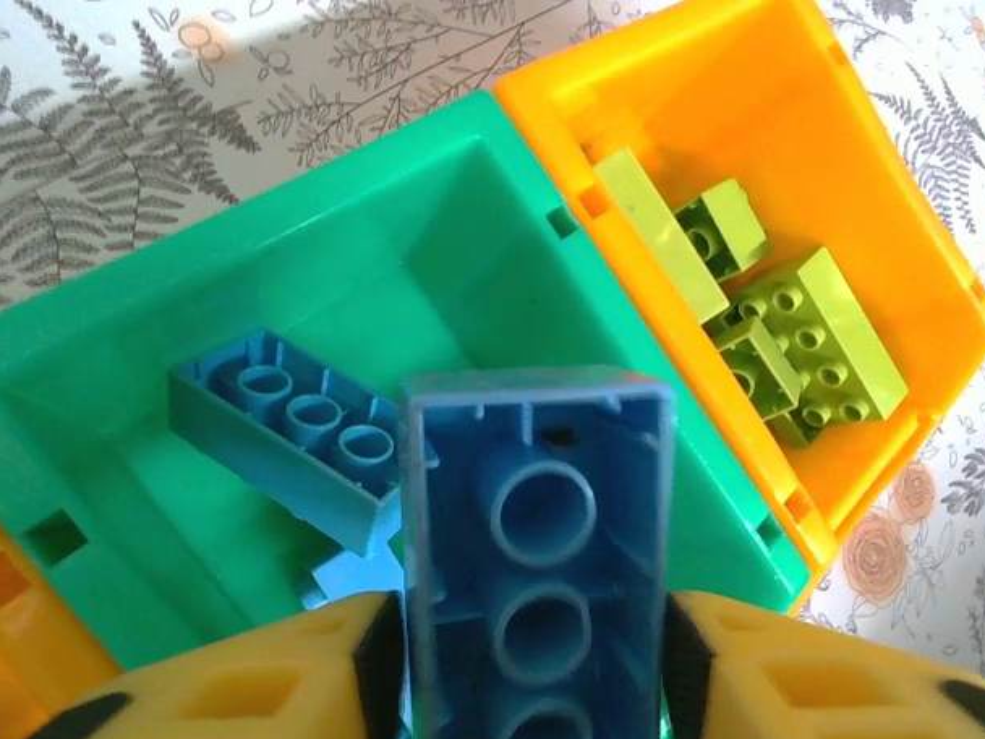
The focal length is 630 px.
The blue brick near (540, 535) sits 1.5 centimetres from the gripper's fingertips.
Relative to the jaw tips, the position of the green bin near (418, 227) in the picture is higher.
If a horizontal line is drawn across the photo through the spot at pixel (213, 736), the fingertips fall above it.
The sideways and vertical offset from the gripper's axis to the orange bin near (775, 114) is 8.3 centimetres to the right and 6.3 centimetres up.
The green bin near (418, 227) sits 11.7 centimetres from the gripper's fingertips.
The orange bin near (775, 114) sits 19.1 centimetres from the gripper's fingertips.
